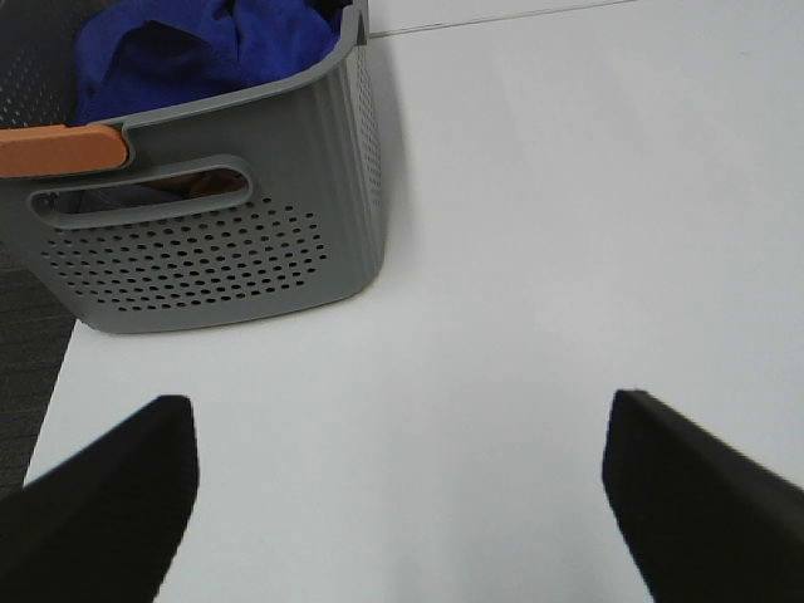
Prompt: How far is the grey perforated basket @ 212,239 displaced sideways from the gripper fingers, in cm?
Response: 11cm left

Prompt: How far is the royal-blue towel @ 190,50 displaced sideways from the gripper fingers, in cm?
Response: 15cm left

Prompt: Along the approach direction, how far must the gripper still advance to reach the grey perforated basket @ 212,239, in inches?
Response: roughly 10in

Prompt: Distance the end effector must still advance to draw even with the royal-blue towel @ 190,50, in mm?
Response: roughly 407mm

